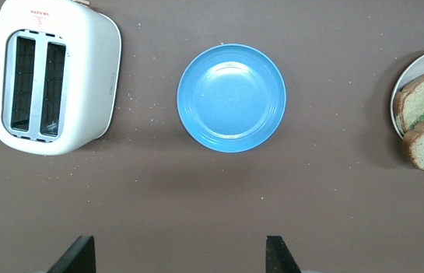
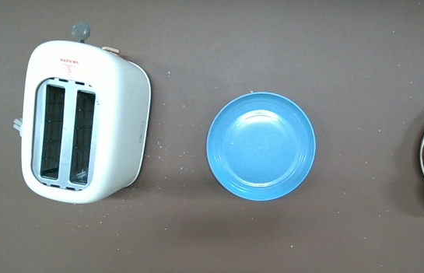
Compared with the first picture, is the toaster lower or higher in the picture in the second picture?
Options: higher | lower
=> lower
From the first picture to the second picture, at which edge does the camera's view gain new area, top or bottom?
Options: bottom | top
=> top
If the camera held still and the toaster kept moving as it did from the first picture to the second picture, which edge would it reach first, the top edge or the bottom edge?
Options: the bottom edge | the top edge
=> the bottom edge
